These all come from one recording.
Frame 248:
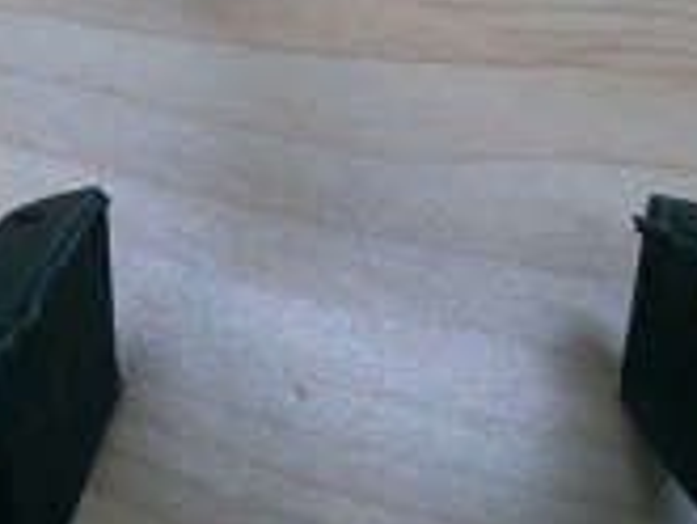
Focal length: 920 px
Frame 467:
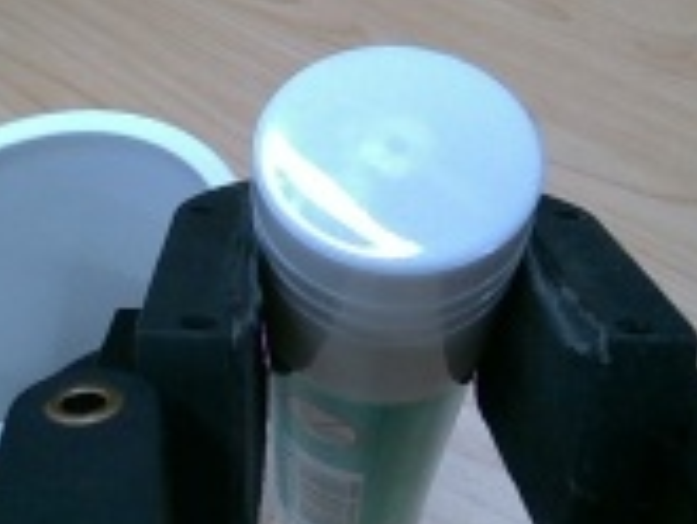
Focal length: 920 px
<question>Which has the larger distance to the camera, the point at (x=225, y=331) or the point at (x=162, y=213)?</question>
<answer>the point at (x=162, y=213)</answer>
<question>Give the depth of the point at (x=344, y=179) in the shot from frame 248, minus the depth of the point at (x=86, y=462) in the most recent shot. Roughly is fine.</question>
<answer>6 centimeters</answer>
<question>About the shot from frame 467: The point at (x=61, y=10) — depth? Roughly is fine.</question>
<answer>roughly 39 centimeters</answer>
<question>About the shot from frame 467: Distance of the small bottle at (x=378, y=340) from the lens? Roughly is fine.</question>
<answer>roughly 9 centimeters</answer>
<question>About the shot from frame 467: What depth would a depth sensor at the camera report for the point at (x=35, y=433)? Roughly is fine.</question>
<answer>roughly 7 centimeters</answer>
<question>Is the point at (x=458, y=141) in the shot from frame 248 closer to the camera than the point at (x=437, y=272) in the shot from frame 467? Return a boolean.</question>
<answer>false</answer>
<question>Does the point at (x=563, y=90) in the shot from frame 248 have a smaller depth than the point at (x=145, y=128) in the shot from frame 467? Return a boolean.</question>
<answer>true</answer>
